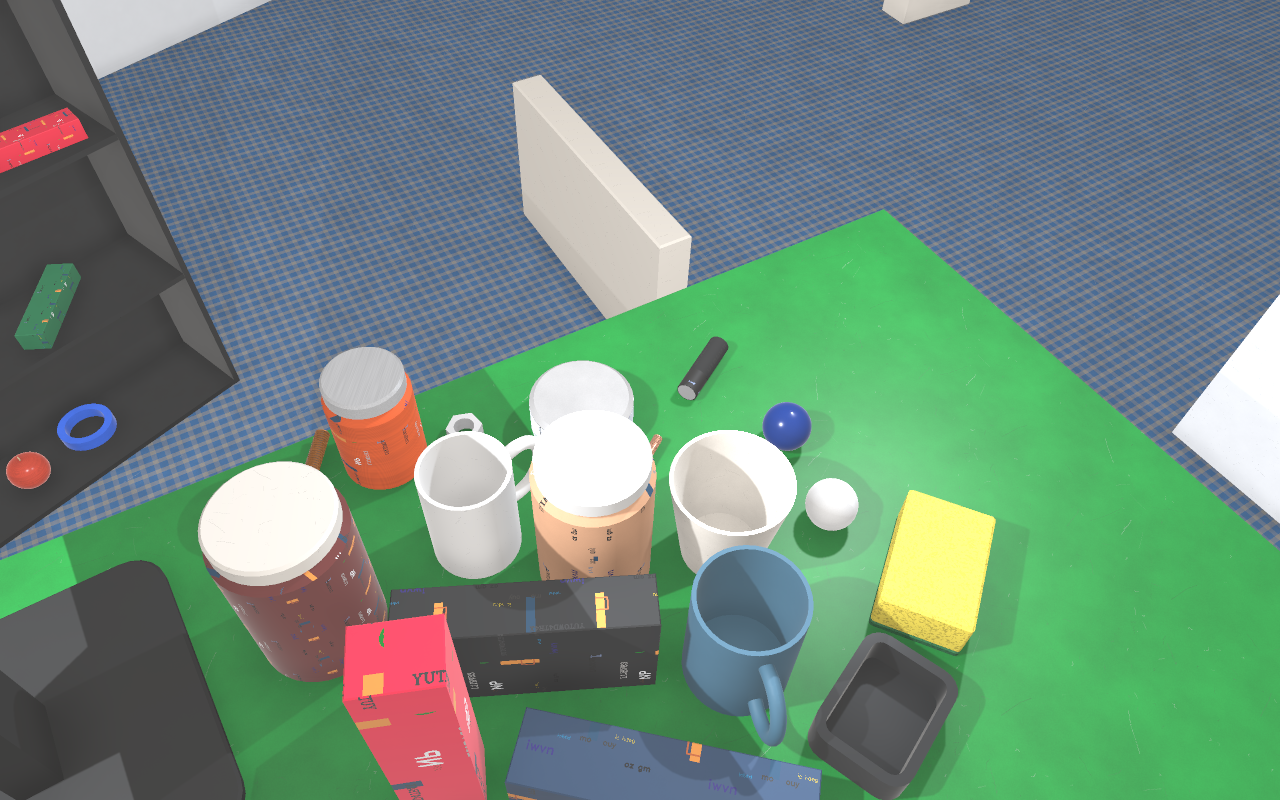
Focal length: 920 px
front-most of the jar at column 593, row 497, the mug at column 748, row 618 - the jar
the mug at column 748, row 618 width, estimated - 6.8 centimeters
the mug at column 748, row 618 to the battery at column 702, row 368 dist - 22.7 centimeters
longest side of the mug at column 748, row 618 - 11.6 centimeters
